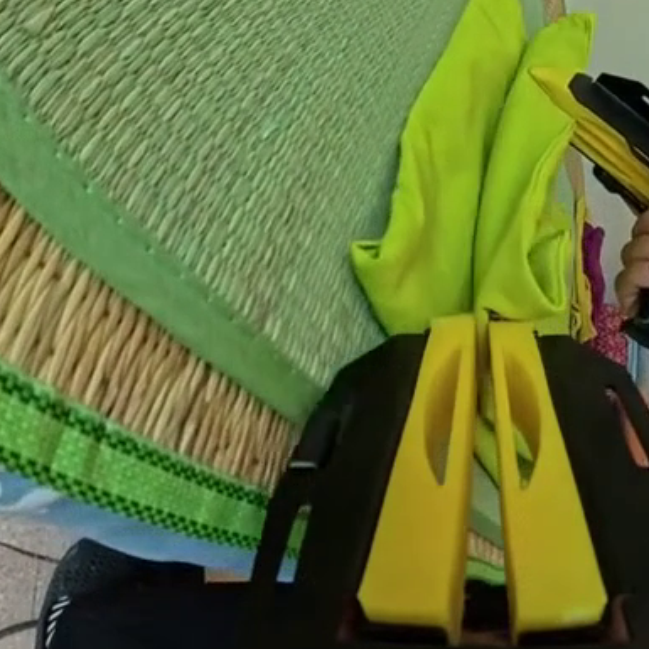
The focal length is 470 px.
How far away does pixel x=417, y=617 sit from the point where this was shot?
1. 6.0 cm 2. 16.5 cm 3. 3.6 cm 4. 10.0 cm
1.
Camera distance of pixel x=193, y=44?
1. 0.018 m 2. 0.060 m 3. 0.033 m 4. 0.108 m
4.
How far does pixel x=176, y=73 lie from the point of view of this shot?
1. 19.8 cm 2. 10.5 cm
2.
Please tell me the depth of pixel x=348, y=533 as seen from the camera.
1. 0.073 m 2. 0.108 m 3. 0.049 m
1.
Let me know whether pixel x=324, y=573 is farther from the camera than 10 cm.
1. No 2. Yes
1.
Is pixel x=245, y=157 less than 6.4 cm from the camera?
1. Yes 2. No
2.
